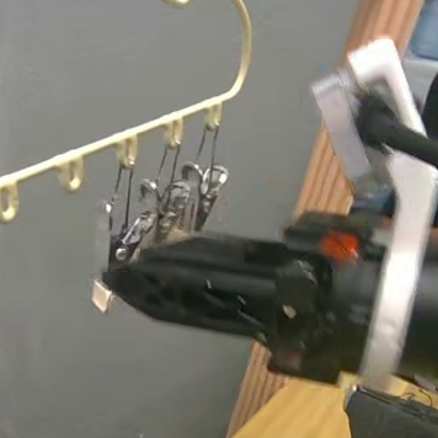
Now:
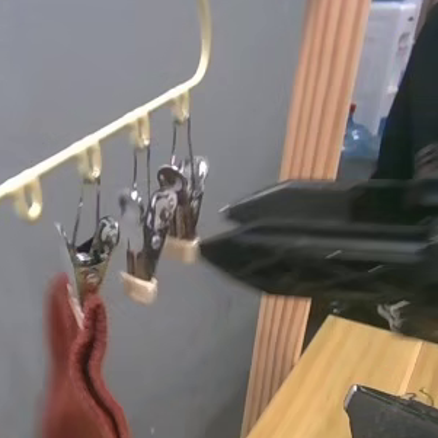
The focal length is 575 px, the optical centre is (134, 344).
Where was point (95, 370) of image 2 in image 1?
moved
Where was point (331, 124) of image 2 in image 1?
hidden
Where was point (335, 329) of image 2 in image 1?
hidden
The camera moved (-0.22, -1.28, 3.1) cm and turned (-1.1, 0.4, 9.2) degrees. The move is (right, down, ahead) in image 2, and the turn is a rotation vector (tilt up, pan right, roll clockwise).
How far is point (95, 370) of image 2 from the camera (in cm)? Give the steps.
Same point in image 1: it moved, so can't triangulate
Depth by eye ≈ 19.4 cm
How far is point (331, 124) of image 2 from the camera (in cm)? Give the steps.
Same point in image 1: hidden, so can't triangulate
Depth by eye ≈ 44.2 cm
